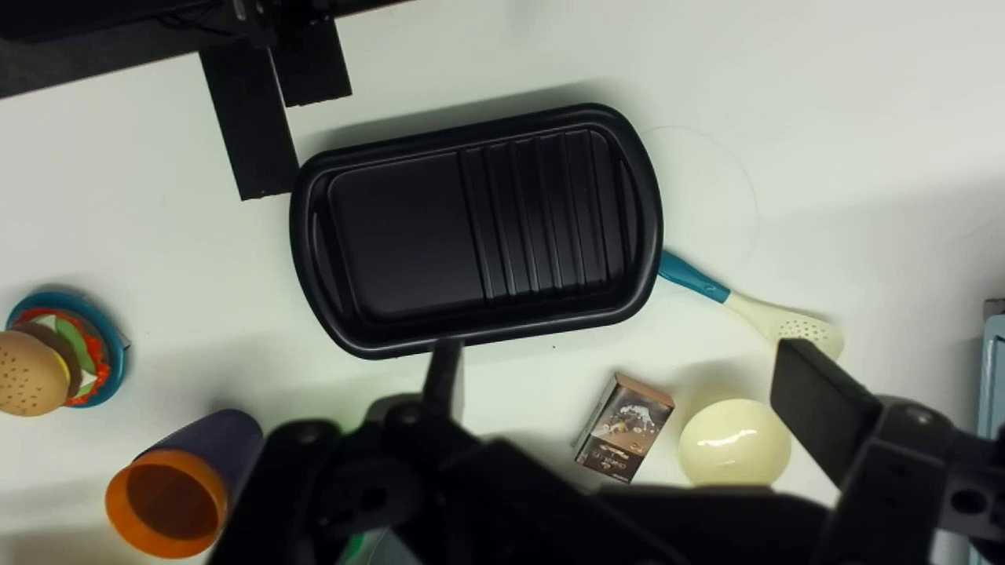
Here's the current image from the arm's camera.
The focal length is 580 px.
the box range from camera - 43.7 cm.
measured depth of the bowl - 44.7 cm.
the black tray maximum length - 26.0 cm.
the black tray width estimate - 15.3 cm.
the spoon observed depth - 42.3 cm.
the box - width - 5.1 cm.
